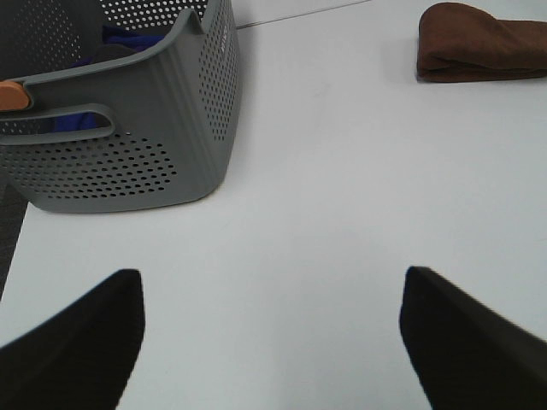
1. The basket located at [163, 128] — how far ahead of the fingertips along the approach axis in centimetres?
27.3 cm.
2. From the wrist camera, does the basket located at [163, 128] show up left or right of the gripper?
I'm going with left.
